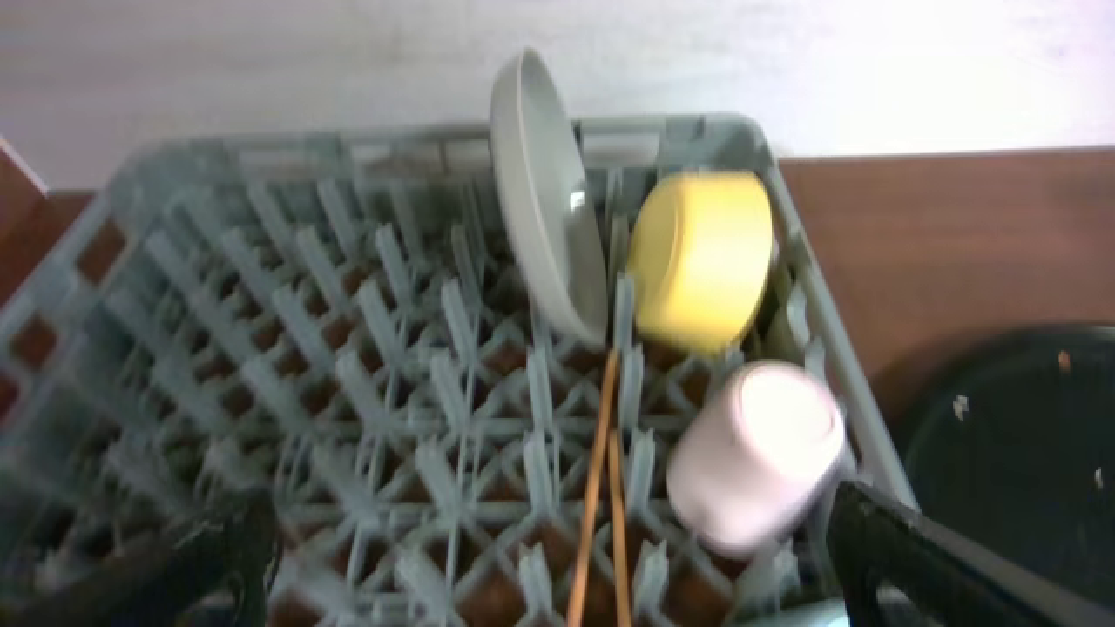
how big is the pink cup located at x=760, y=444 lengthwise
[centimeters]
10.3
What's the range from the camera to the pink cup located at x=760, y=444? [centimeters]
25.4
